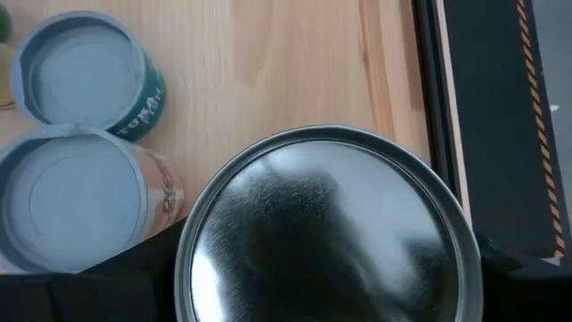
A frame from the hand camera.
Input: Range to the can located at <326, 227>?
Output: 0.066 metres.
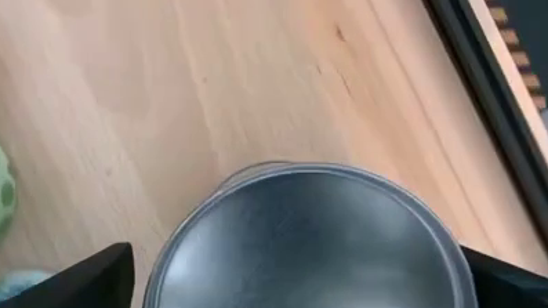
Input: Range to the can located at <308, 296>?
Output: 0.087 metres.
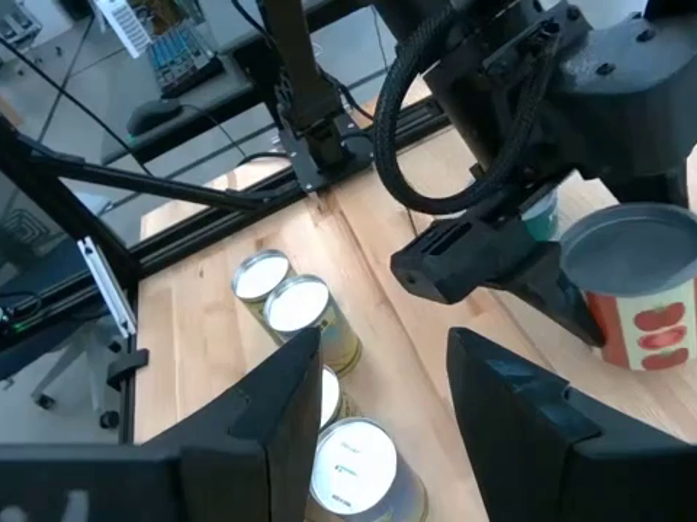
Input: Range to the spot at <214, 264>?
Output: 0.703 metres.
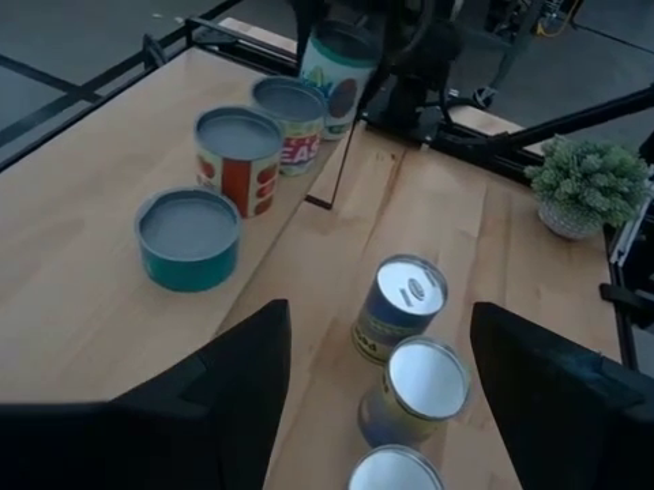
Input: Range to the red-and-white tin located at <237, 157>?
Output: 0.305 metres.
